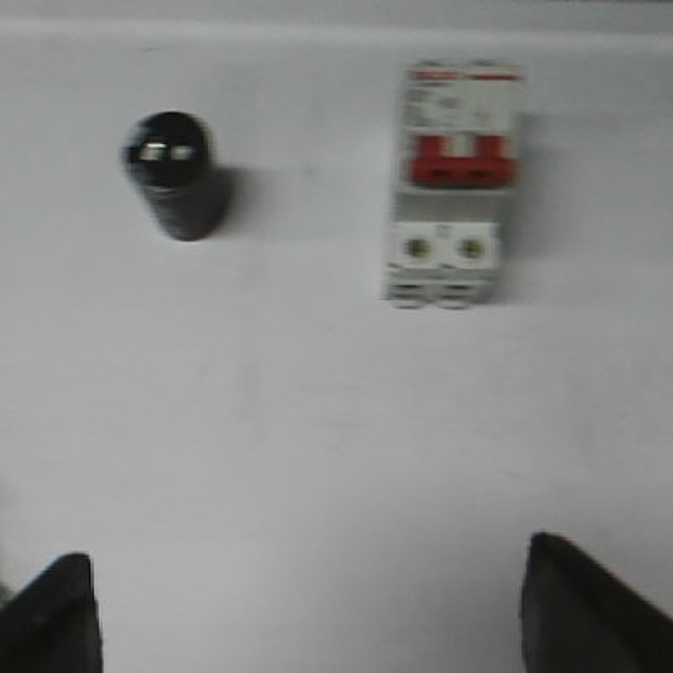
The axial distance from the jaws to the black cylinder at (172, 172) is 7 in.
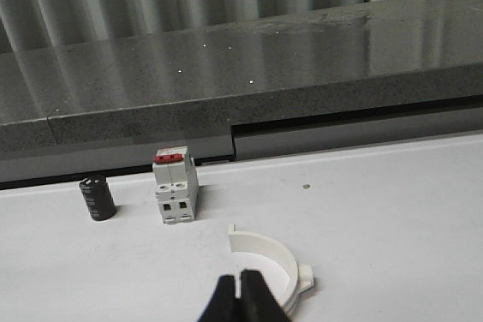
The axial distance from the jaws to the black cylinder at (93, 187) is 14 in.
